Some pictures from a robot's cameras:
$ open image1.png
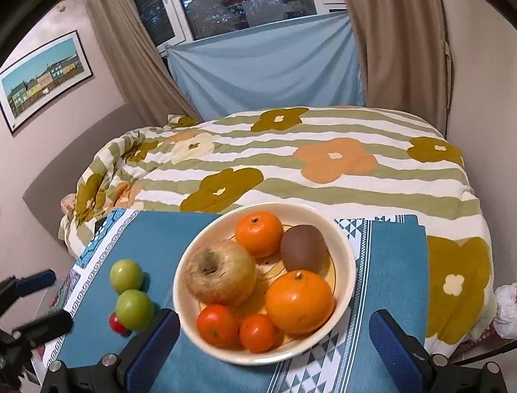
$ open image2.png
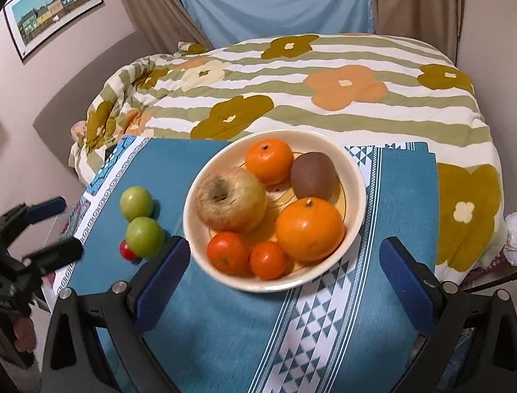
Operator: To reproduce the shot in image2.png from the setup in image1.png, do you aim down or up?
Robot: down
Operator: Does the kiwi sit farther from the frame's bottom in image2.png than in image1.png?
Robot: yes
